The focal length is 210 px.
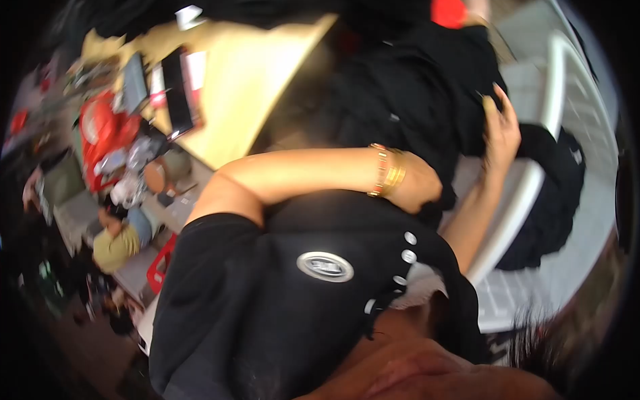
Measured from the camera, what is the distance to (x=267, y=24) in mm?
207

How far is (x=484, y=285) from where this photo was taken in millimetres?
481

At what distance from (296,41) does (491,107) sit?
28.7 cm

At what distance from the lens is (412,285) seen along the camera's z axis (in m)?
0.17

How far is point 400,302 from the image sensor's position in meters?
0.15

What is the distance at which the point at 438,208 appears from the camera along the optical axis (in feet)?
0.97

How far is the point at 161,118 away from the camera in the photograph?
287 mm

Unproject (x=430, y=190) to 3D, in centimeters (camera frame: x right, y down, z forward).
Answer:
(13.8, -1.2, 23.4)

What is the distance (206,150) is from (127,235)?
1342 mm

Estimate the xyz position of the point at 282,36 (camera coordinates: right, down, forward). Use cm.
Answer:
(-5.0, -22.8, 22.0)

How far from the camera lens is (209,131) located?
0.30 metres

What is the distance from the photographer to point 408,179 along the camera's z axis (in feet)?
0.71

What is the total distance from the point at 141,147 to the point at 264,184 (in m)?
0.54

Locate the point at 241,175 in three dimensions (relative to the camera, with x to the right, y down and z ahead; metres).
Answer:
(-0.097, -0.030, 0.245)

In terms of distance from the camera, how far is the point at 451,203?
1.081 ft
